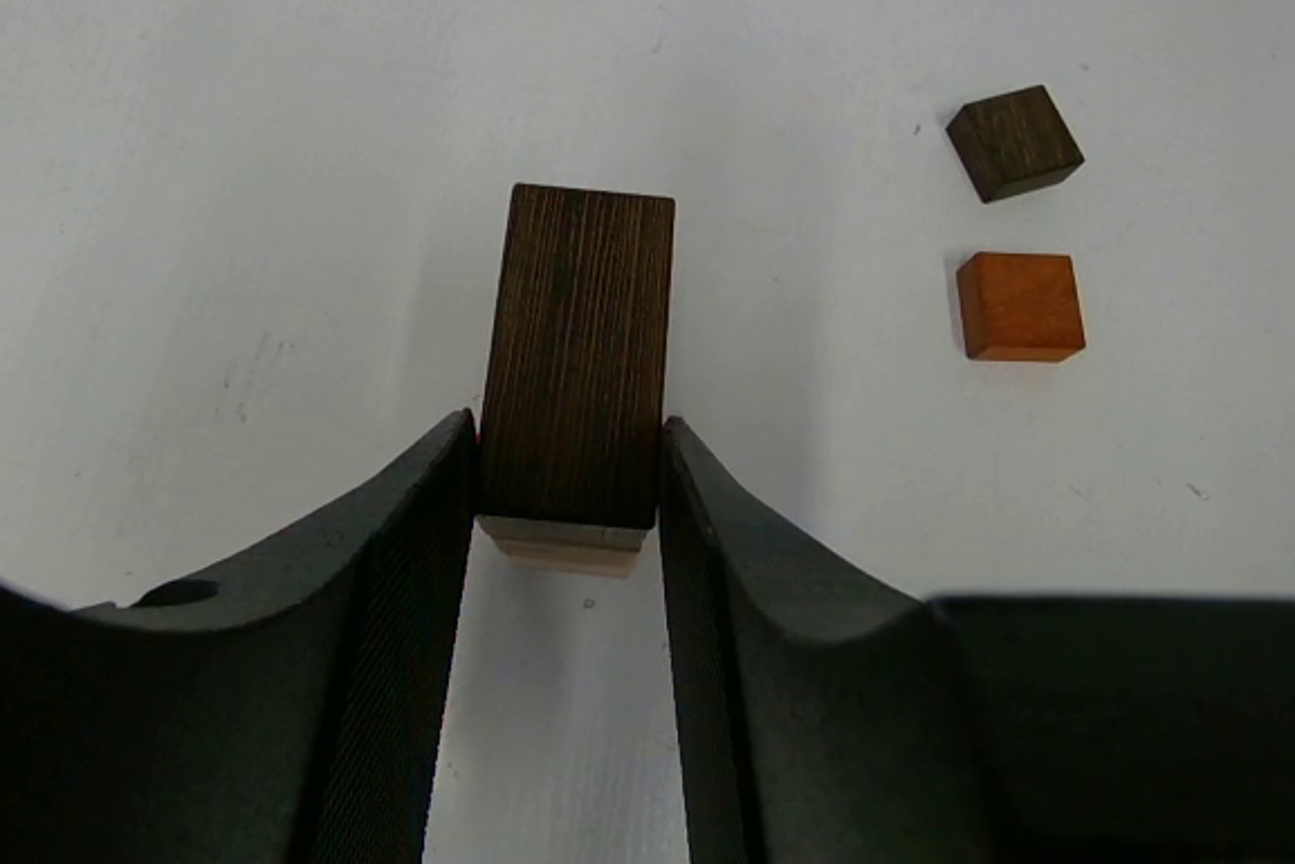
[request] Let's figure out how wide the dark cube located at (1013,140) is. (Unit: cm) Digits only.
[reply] 3.3
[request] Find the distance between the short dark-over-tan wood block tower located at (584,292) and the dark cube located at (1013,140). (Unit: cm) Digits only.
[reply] 18.8
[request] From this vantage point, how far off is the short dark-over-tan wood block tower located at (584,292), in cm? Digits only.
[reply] 15.1
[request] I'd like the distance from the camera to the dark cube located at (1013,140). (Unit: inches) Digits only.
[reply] 10.8
